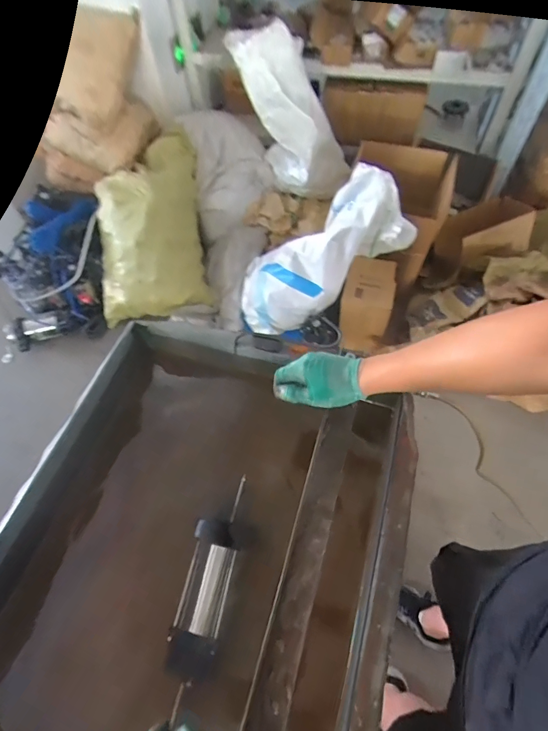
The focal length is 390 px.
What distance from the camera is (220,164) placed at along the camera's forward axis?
68.52 inches

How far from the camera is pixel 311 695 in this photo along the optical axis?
0.683 meters

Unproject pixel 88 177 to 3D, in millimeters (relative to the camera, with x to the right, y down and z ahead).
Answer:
(-818, -829, 1705)

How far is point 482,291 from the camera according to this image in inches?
54.37

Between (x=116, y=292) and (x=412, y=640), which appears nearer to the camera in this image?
(x=412, y=640)

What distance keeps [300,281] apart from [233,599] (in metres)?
0.979

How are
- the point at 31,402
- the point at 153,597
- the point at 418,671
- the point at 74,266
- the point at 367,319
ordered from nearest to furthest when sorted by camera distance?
1. the point at 153,597
2. the point at 418,671
3. the point at 367,319
4. the point at 74,266
5. the point at 31,402

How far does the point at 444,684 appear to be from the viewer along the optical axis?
1.034 metres

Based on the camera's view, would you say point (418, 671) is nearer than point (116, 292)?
Yes

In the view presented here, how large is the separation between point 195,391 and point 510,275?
124.3cm

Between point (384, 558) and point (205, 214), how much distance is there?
5.059ft

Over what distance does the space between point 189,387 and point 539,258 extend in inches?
53.19

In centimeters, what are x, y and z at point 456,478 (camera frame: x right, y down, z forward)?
(61.0, 37.8, 129.2)

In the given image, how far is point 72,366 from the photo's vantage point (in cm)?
162.5

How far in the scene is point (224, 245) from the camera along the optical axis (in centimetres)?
172.1

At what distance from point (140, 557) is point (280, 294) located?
0.916m

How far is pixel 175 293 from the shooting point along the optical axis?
157.5cm

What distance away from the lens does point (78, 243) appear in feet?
5.137

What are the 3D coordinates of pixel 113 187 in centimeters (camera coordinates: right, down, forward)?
(-64.2, -71.2, 154.6)

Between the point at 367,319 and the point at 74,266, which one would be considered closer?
the point at 367,319

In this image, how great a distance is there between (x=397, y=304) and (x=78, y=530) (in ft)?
4.412

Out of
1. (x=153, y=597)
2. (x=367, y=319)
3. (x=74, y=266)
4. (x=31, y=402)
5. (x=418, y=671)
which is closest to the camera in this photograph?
(x=153, y=597)

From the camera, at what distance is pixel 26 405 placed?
1.737 metres
